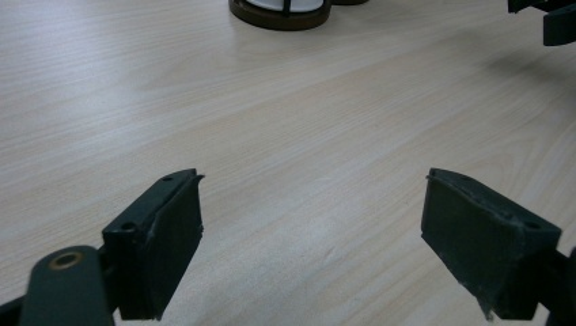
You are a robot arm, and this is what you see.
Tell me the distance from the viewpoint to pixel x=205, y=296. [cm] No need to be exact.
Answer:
About 11 cm.
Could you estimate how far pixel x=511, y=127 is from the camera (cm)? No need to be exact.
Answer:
About 21 cm.
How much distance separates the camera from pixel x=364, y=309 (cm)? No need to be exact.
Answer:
About 12 cm.
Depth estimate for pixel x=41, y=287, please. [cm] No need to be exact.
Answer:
About 5 cm.
